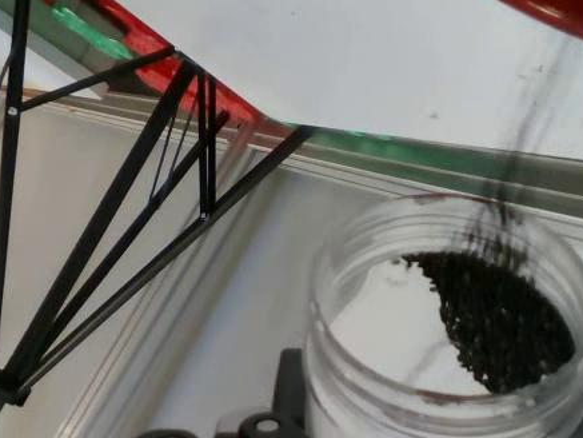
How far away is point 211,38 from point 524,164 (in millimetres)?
296

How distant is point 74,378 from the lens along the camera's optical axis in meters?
1.31

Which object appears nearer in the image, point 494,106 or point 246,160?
point 494,106

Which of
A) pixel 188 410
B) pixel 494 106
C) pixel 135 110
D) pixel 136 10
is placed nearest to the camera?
pixel 494 106

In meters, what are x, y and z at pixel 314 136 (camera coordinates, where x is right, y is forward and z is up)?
(0.028, 1.016, 0.103)

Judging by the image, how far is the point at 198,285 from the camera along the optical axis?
1.15m

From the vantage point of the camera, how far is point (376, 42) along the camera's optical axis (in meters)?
0.51

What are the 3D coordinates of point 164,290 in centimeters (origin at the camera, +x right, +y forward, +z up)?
(-18.2, 115.0, -10.3)

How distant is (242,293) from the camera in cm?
109.9

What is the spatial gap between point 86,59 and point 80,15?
0.24m

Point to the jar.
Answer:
[448, 366]

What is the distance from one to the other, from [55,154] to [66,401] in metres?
0.89

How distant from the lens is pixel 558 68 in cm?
41.9

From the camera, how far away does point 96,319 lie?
0.86m

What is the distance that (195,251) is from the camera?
3.775 ft

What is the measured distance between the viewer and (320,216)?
1050 mm

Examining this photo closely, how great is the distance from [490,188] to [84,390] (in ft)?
2.28

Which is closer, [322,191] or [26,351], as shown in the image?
[26,351]
